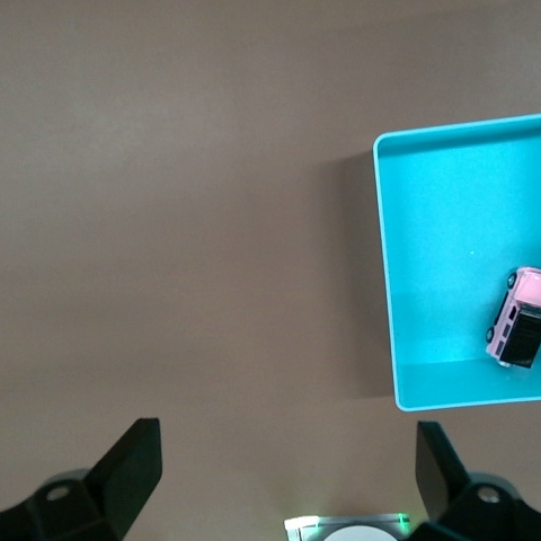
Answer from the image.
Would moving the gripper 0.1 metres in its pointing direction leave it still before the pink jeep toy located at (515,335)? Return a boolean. true
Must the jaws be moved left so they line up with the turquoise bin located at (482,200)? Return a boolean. false
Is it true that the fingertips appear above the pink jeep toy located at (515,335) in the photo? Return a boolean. False.
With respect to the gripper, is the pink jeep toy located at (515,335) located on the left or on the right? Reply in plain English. To bring the tool in line with the pink jeep toy located at (515,335), nudge it right.
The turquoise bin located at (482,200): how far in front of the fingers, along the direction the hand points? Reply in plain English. The approach depth from the fingertips to the turquoise bin located at (482,200) is about 0.372 metres.
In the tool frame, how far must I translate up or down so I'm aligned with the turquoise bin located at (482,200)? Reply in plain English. The up/down offset of the turquoise bin located at (482,200) from the tool axis, in the gripper's own frame, is 0.104 metres up.
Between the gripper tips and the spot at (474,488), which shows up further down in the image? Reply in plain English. The spot at (474,488) is further down in the image.
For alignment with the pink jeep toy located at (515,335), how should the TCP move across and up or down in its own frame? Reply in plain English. The alignment correction needed for the pink jeep toy located at (515,335) in gripper coordinates is 0.239 metres right and 0.053 metres down.
